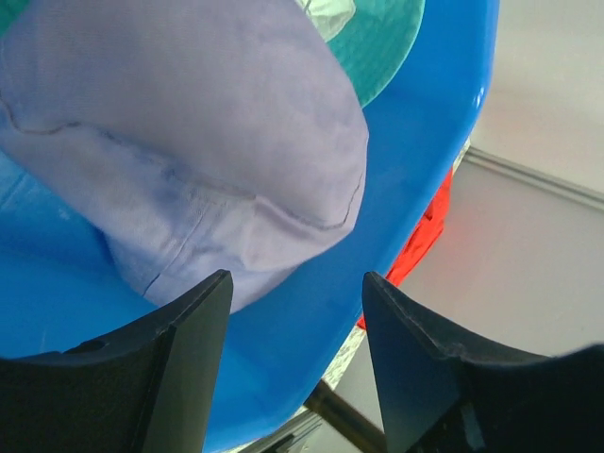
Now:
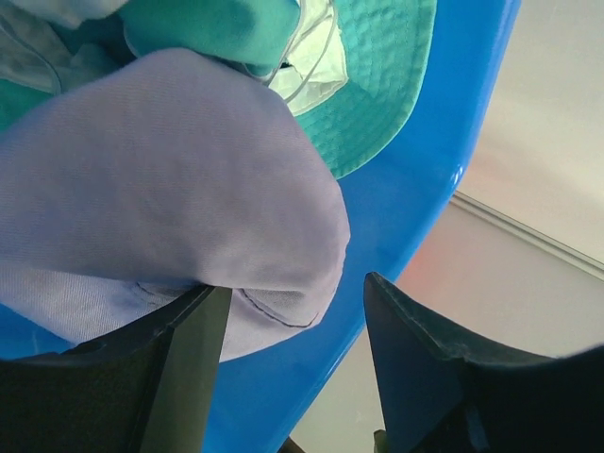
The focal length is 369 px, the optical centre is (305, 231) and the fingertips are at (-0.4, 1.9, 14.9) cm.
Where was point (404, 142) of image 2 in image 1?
[421, 73]
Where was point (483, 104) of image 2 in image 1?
[493, 11]
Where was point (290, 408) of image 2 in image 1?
[325, 344]
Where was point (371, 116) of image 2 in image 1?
[381, 41]
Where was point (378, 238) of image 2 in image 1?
[402, 174]
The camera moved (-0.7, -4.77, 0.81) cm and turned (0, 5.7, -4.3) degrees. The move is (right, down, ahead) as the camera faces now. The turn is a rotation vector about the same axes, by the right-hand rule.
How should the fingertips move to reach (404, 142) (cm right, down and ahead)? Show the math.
Same point in image 1: (421, 73)
Lens distortion: small
With the camera's turn undone = (421, 73) rotated by (0, -5.7, 4.3) degrees = (393, 85)
Shift in y = 85 - 142 = -57 px
Pixels from centre = 85 - 231 = -146 px
Depth = (focal length * move down - pixels from centre * move ahead) / shift = (369 * (-4.77) - (-146) * 0.81) / (-57) = (-1760.13 - (-118.26)) / (-57) = -1641.87 / (-57) = 28.8 cm
Right of the camera = (x - centre x) * depth / focal length = (404 - 305) * 28.8 / 369 = 7.7 cm
Down from the camera = (y - centre y) * depth / focal length = (142 - 231) * 28.8 / 369 = -6.9 cm
From the fingertips = (right, down, depth) - fingertips = (7.7, -6.9, 28.8) - (-0.4, 1.9, 14.9) = (8.1, -8.8, 13.9) cm
Would the fingertips close on that exact spot? no
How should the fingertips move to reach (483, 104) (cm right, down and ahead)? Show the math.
Same point in image 1: (493, 11)
Lens distortion: small
With the camera's turn undone = (493, 11) rotated by (0, -5.7, 4.3) degrees = (464, 34)
Shift in y = 34 - 104 = -70 px
Pixels from centre = 34 - 231 = -197 px
Depth = (focal length * move down - pixels from centre * move ahead) / shift = (369 * (-4.77) - (-197) * 0.81) / (-70) = (-1760.13 - (-159.57)) / (-70) = -1600.56 / (-70) = 22.9 cm
Right of the camera ≈ 11.2 cm
Down from the camera ≈ -8.0 cm
From the fingertips = (right, down, depth) - fingertips = (11.2, -8.0, 22.9) - (-0.4, 1.9, 14.9) = (11.6, -9.9, 8.0) cm
Would the fingertips close on that exact spot? no
